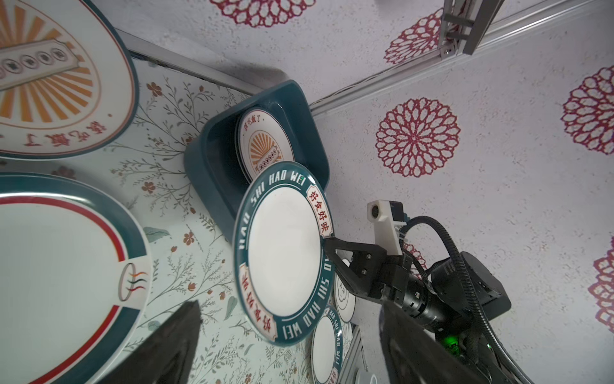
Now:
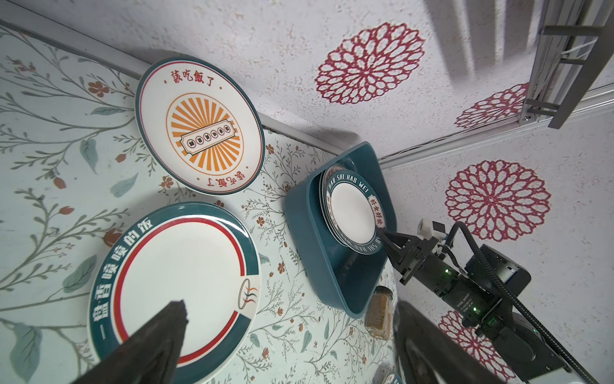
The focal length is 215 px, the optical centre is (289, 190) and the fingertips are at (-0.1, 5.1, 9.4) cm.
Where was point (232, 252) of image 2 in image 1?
[99, 235]
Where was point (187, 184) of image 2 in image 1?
out of view
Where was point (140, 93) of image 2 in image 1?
out of view
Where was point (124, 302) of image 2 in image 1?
out of view
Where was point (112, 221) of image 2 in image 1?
out of view
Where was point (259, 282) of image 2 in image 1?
[149, 263]
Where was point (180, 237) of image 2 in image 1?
out of view
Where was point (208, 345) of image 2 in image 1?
[73, 357]
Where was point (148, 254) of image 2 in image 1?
out of view
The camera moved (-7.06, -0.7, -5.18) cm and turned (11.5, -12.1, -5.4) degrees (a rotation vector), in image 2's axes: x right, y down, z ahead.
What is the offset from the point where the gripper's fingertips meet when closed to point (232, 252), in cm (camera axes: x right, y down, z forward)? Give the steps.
Match in image 1: (99, 235)
Lens distortion: small
With the camera's turn undone = (99, 235) rotated by (-11.5, 12.1, 5.4) degrees = (156, 257)
Shift in x = 156 - 232 = -76 px
Pixels from centre = 156 - 289 = -133 px
Depth = (focal length · move right - pixels from centre · move ahead) / shift = (215 · (-7.06) - (-133) · (-5.18)) / (-76) = (-1517.9 - 688.94) / (-76) = -2206.84 / (-76) = 29.0 cm
Right of the camera ≈ -7.7 cm
Down from the camera ≈ 7.9 cm
From the fingertips = (right, down, depth) - fingertips = (-7.7, 7.9, 29.0) - (-0.1, 5.1, 9.4) = (-7.6, 2.8, 19.6) cm
Between the fingers? no
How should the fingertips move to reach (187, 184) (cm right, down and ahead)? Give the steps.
Match in image 1: out of view, so can't triangulate
Depth ≈ 25.5 cm
Right of the camera = (x - centre x) · depth / focal length = (187 - 289) · 25.5 / 215 = -12.1 cm
Down from the camera = (y - centre y) · depth / focal length = (184 - 190) · 25.5 / 215 = -0.7 cm
From the fingertips = (right, down, depth) - fingertips = (-12.1, -0.7, 25.5) - (-0.1, 5.1, 9.4) = (-12.0, -5.8, 16.1) cm
Between the fingers? no
